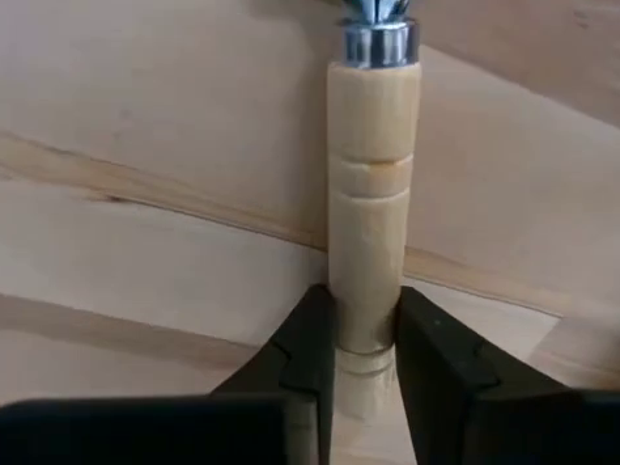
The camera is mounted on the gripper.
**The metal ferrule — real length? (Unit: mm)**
roughly 13mm

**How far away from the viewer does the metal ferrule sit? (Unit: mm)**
roughly 72mm

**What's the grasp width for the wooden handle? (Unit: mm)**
roughly 16mm

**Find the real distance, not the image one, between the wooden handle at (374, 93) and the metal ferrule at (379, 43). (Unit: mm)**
roughly 8mm

